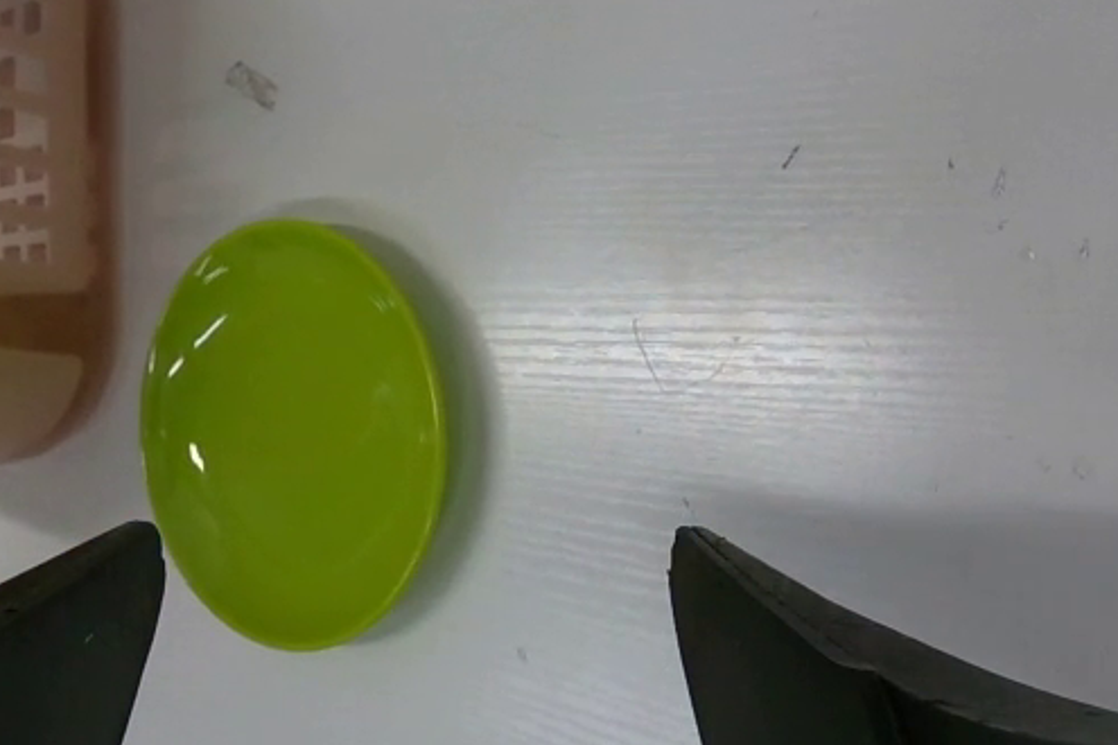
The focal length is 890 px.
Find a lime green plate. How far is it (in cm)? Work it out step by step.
Pixel: (297, 436)
Edges: (273, 223), (314, 647)
Apparent span = sqrt((314 - 273)^2 + (647 - 223)^2) = 426 px
Actual span ≈ 14.7 cm
Depth = focal length * actual span / apparent span = 890 * 14.7 / 426 = 30.7 cm
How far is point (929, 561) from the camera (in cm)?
20.5
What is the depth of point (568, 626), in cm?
26.3
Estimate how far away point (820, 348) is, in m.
0.217
